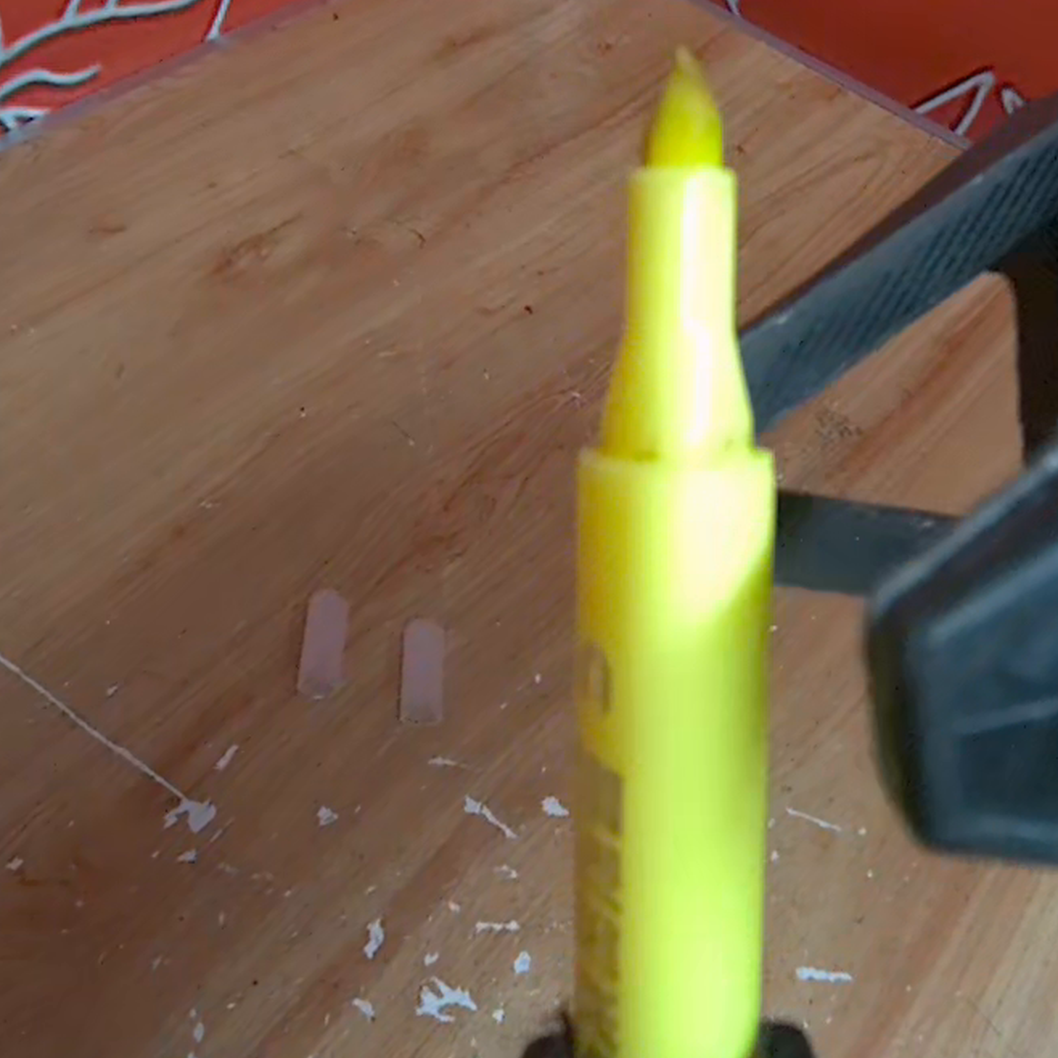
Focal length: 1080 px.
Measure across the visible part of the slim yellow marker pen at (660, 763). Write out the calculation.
Real size ≈ 1.4 cm
Edges: (581, 763), (764, 764)
Size in pixels = √((764 − 581)² + (764 − 763)²) = 183 px
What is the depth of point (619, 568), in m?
0.077
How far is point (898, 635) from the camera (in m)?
0.063
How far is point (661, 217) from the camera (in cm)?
7.7
